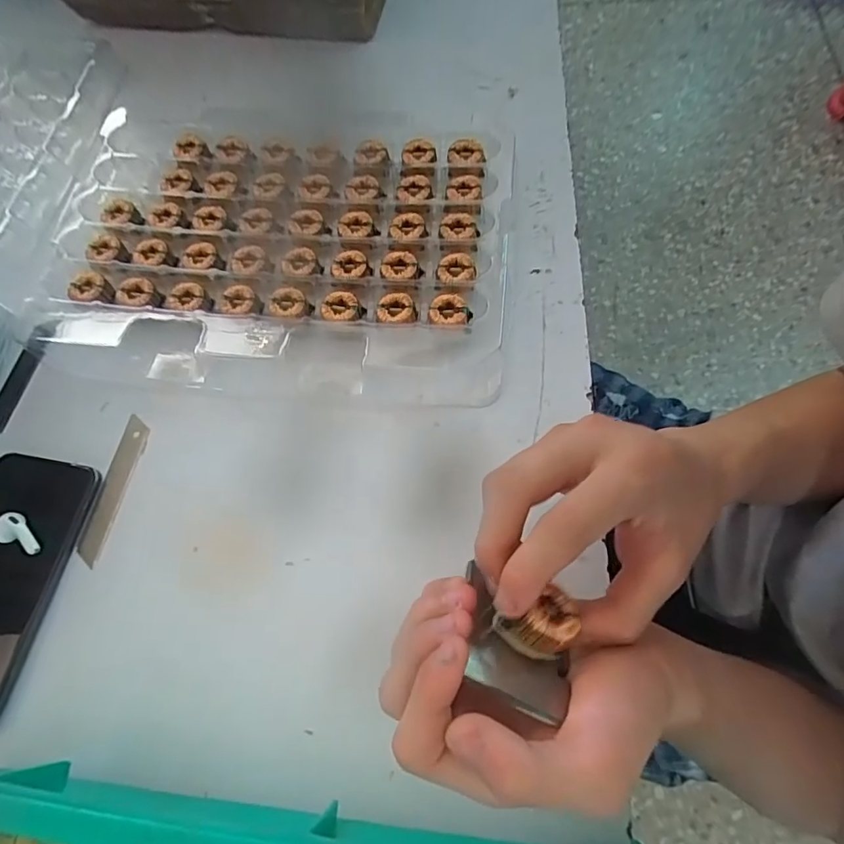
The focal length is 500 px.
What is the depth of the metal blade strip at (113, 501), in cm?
33.7
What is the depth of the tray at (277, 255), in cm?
38.1
